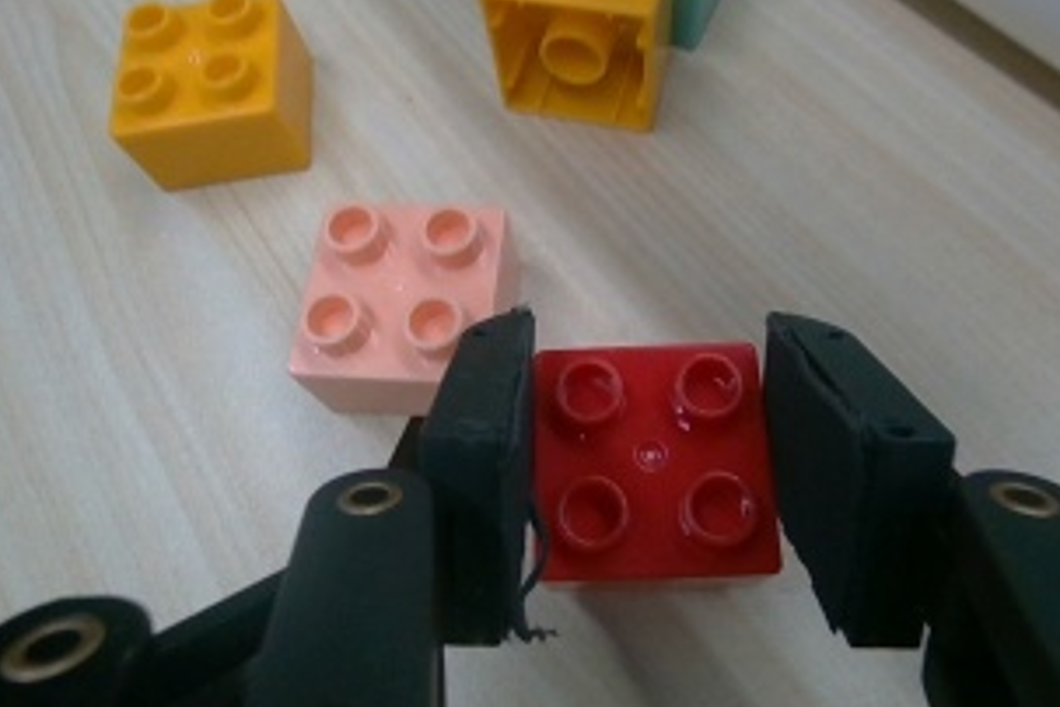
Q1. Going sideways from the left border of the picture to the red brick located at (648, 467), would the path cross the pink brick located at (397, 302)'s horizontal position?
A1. Yes.

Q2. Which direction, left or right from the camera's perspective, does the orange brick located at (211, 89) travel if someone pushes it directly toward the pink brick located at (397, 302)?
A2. Right.

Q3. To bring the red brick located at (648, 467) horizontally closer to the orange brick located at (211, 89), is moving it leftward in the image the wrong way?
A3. No.

